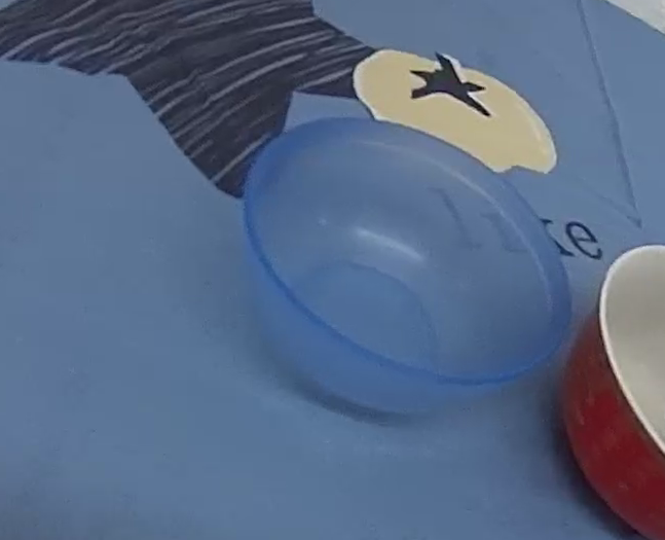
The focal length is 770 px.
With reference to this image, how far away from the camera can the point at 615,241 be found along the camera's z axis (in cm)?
33.8

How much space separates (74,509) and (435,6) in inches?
14.09

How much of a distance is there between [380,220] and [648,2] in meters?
0.45

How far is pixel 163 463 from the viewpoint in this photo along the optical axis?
0.639 ft

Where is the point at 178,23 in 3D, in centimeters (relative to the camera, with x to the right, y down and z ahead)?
(-7.1, -11.4, 33.3)

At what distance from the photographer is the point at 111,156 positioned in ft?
0.86

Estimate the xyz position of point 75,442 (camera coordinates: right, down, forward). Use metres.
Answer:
(-0.068, 0.043, 0.190)

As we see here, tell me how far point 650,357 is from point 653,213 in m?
0.14

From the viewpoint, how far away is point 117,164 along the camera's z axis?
261 mm

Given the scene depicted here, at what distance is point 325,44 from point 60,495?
0.25 metres

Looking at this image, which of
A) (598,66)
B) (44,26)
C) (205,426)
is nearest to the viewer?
(205,426)

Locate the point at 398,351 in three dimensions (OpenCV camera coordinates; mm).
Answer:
(21, 26, 248)

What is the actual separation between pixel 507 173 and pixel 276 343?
0.17 meters

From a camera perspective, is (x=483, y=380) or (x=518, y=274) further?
(x=518, y=274)

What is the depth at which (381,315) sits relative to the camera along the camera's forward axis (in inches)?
10.07

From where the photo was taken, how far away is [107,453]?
19.1 centimetres

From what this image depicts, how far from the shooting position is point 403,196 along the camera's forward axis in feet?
0.86

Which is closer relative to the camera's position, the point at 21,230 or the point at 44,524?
the point at 44,524

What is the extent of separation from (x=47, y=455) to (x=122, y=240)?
0.259 ft

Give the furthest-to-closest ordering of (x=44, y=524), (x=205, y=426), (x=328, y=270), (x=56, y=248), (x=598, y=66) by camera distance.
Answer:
1. (x=598, y=66)
2. (x=328, y=270)
3. (x=56, y=248)
4. (x=205, y=426)
5. (x=44, y=524)

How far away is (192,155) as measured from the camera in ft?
0.91

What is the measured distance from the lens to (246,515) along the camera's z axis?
193 millimetres
